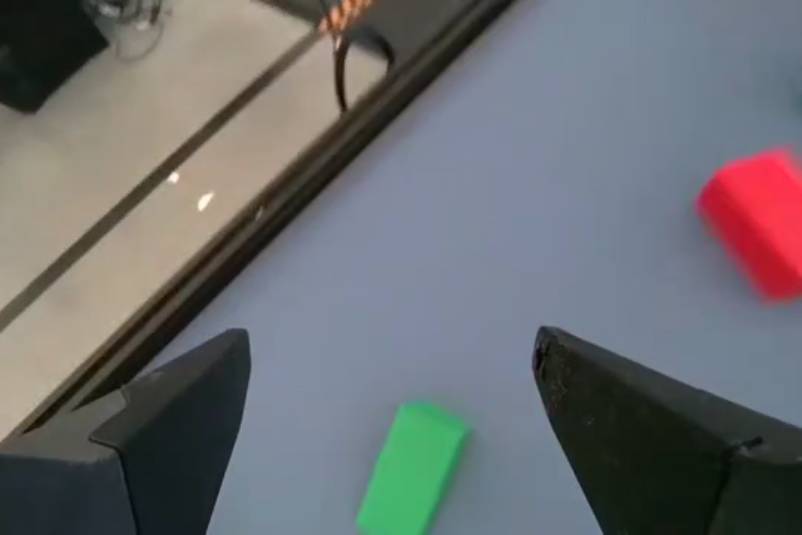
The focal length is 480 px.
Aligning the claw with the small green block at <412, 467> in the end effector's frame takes 0.02 m to the right and 0.10 m down.
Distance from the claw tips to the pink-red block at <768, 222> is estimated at 0.20 m.
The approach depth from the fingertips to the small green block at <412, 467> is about 0.07 m.
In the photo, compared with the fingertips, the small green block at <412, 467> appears lower.
